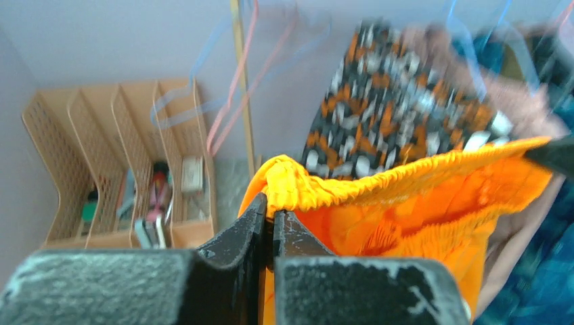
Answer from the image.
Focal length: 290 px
The depth of the surface at x=420, y=153 is 506 millimeters.
The vector from the surface at x=411, y=28 to the surface at x=296, y=160 has a length of 453 millimeters.
The depth of the surface at x=378, y=100 is 570 millimeters.
As for the surface at x=365, y=208 and the surface at x=296, y=160, the farther away is the surface at x=296, y=160.
The surface at x=133, y=98 has a depth from the camera of 658 millimeters.
